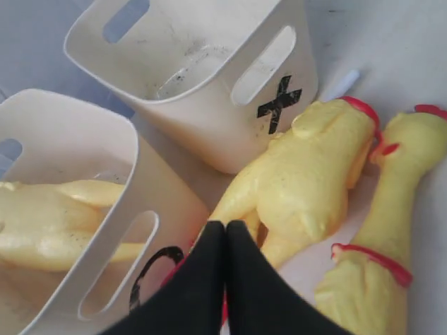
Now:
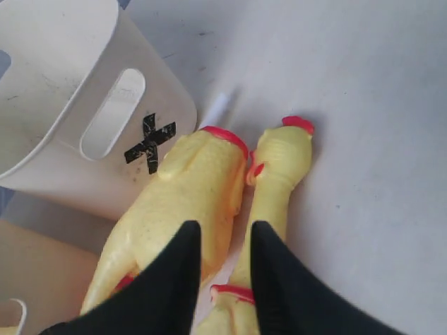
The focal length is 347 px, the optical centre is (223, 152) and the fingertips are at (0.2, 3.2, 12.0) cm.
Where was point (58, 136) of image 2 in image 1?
[221, 75]
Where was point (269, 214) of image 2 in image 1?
[400, 192]
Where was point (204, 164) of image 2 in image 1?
[342, 130]
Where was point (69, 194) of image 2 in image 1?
[204, 133]
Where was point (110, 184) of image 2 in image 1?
[239, 133]
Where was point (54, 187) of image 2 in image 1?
[195, 123]
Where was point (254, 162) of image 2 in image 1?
[383, 142]
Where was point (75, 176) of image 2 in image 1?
[218, 117]
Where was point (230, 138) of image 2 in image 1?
[368, 112]
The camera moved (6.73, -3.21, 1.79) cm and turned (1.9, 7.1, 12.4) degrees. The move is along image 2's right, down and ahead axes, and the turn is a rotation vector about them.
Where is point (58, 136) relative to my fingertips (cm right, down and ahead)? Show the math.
Match in image 1: (221, 75)
Lens distortion: small
Without the rotation = (221, 75) rotated by (-1.9, -7.1, -12.4) degrees = (163, 93)
Shift in x = 163 - 58 = 105 px
Pixels from centre = 163 - 223 = -60 px
Depth = (focal length * move right - pixels from centre * move ahead) / shift = (347 * 6.73 - (-60) * 1.79) / 105 = (2335.31 - (-107.4)) / 105 = 2442.71 / 105 = 23.3 cm
Right of the camera = (x - centre x) * depth / focal length = (58 - 223) * 23.3 / 347 = -11.1 cm
Down from the camera = (y - centre y) * depth / focal length = (136 - 152) * 23.3 / 347 = -1.1 cm
From the fingertips = (right, down, depth) - fingertips = (-11.1, -1.1, 23.3) - (0.2, 3.2, 12.0) = (-11.3, -4.3, 11.3) cm
Between the fingers? no
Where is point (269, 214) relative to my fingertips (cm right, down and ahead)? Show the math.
Match in image 1: (400, 192)
Lens distortion: small
Without the rotation = (400, 192) rotated by (-1.9, -7.1, -12.4) degrees = (355, 169)
Shift in x = 355 - 269 = 86 px
Pixels from centre = 355 - 223 = 132 px
Depth = (focal length * move right - pixels from centre * move ahead) / shift = (347 * 6.73 - 132 * 1.79) / 86 = (2335.31 - 236.28) / 86 = 2099.03 / 86 = 24.4 cm
Right of the camera = (x - centre x) * depth / focal length = (269 - 223) * 24.4 / 347 = 3.2 cm
Down from the camera = (y - centre y) * depth / focal length = (214 - 152) * 24.4 / 347 = 4.4 cm
From the fingertips = (right, down, depth) - fingertips = (3.2, 4.4, 24.4) - (0.2, 3.2, 12.0) = (3.0, 1.2, 12.4) cm
Between the fingers? no
